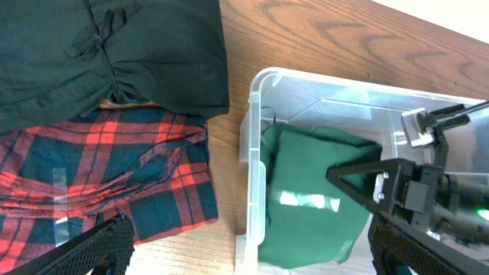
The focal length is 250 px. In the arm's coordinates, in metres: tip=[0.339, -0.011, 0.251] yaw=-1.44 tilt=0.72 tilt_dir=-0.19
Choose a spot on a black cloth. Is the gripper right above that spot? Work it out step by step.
Black cloth: pixel (114, 53)
Spot straight below the gripper: (196, 203)
Offset right in the image ≈ -0.109 m
Offset up in the image ≈ 0.178 m
Image right, in the arm's axes = (cos(yaw), sin(yaw)) = (cos(-1.44), sin(-1.44)) = (0.130, -0.991)
Image up, in the arm's axes = (-sin(yaw), cos(yaw)) = (0.991, 0.130)
Move = offset right * image right + offset up * image up = -0.109 * (0.130, -0.991) + 0.178 * (0.991, 0.130) = (0.162, 0.131) m
Goal = tip + move = (0.339, -0.011) + (0.162, 0.131) = (0.501, 0.120) m
Length of the move = sqrt(0.162^2 + 0.131^2) = 0.208 m
Lined up (within 0.02 m)? 0.208 >= 0.02, so no
